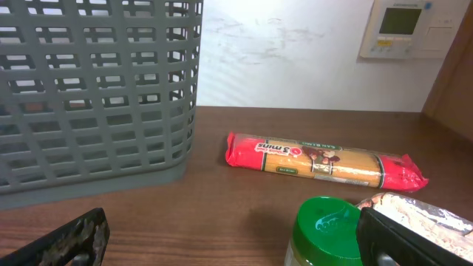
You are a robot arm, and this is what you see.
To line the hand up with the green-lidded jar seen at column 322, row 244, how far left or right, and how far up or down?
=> 2.7 in to the right; 3.4 in down
